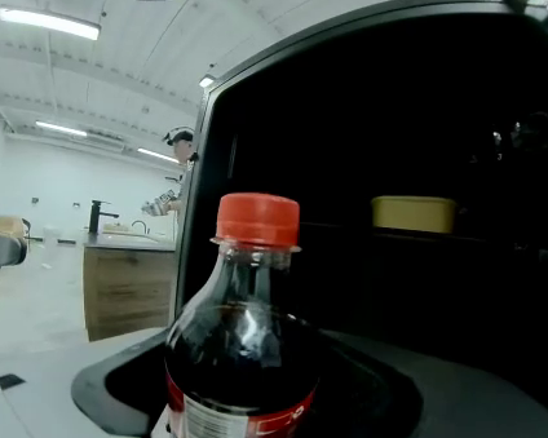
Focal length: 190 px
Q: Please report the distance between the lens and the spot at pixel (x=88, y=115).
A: 2.80 meters
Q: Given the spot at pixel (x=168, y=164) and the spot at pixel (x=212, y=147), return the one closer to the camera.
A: the spot at pixel (x=212, y=147)
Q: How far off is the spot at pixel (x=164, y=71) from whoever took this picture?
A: 2.12 meters
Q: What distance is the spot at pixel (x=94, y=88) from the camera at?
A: 2.14 meters
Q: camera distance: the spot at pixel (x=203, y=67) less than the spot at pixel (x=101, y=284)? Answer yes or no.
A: no
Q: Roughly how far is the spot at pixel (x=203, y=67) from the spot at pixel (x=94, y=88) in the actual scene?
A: 2.05 meters
